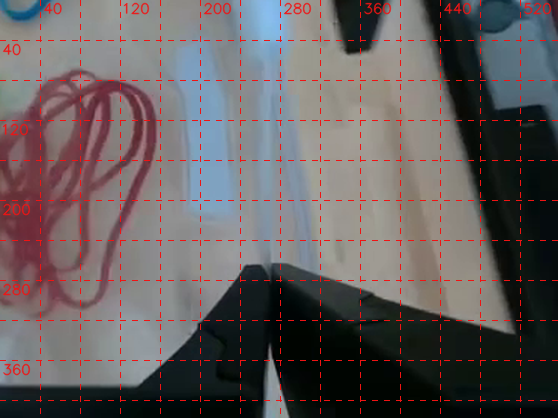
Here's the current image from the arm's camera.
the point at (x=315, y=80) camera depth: 30.6cm
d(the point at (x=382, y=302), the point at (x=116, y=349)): 16.7cm
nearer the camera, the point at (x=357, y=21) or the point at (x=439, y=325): The point at (x=439, y=325)
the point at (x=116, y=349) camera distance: 21.1cm
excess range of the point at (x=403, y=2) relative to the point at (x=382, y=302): 29.0cm
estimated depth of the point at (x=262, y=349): 6.7cm
